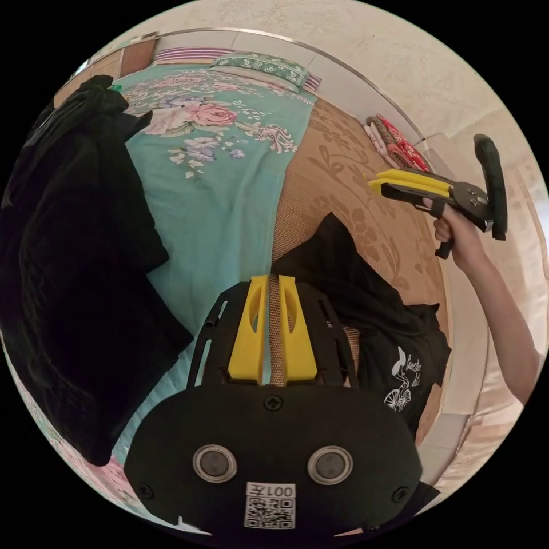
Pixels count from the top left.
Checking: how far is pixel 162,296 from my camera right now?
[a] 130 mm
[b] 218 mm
a
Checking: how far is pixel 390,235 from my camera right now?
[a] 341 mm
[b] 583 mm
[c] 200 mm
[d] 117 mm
a
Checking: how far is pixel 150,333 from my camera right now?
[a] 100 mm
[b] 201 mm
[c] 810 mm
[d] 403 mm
a
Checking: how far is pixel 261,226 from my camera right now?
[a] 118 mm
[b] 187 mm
b
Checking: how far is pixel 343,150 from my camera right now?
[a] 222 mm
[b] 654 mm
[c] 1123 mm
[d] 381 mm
d
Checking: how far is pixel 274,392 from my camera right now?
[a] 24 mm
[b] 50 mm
b
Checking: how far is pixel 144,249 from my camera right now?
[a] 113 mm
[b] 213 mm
a
